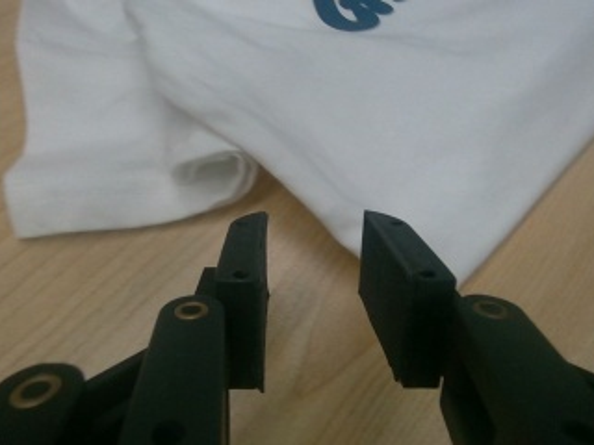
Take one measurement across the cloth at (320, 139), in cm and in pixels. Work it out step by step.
Physical span ≈ 22.3 cm
Edges: (28, 139), (587, 139)
Span in pixels = 587 - 28 = 559 px
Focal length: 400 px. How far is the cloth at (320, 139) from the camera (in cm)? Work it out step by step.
Distance = focal length * physical span / span in pixels = 400 * 22.3 / 559 = 16.0 cm
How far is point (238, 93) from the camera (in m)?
0.162
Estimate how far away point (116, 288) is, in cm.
13.4
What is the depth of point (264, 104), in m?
0.161
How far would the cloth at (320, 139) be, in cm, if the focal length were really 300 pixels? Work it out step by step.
Distance = focal length * physical span / span in pixels = 300 * 22.3 / 559 = 12.0 cm
